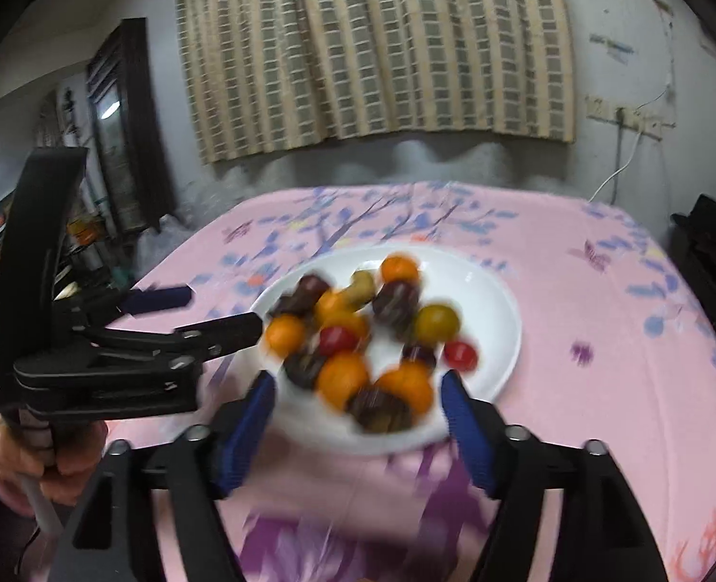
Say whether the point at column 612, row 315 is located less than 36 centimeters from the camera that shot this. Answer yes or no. yes
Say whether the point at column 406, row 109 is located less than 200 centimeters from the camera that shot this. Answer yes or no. yes
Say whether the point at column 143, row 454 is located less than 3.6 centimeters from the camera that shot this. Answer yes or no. no
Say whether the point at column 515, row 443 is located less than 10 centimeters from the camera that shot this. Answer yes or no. yes
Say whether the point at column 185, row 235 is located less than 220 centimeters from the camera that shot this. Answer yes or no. yes
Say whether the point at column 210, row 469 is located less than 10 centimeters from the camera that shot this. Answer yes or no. yes
